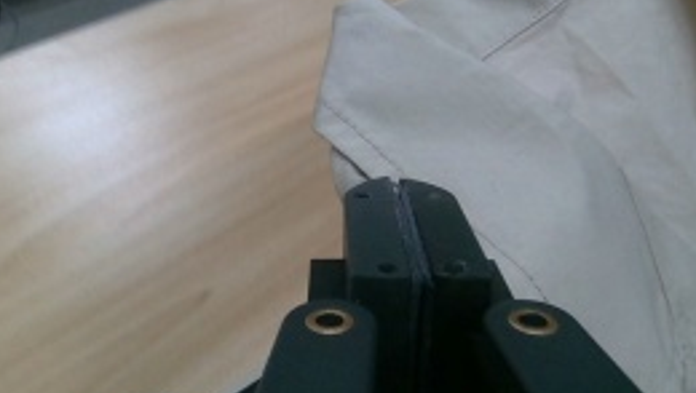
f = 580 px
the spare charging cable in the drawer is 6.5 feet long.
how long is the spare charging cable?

the spare charging cable is 6.5 feet long.

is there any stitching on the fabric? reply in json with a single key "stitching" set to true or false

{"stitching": true}

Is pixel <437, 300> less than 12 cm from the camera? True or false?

true

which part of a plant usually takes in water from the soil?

the roots usually take in water from the soil.

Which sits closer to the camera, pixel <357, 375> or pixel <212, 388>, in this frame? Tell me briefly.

For pixel <357, 375> versus pixel <212, 388>, closer to the camera is pixel <357, 375>.

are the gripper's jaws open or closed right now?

the jaws look closed, with just a thin seam between them.

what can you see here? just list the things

pale stitched fabric, wood-grain surface, black gripper

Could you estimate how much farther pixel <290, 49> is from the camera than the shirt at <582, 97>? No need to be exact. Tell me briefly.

Pixel <290, 49> is farther from the camera than the shirt at <582, 97> by 12 cm.

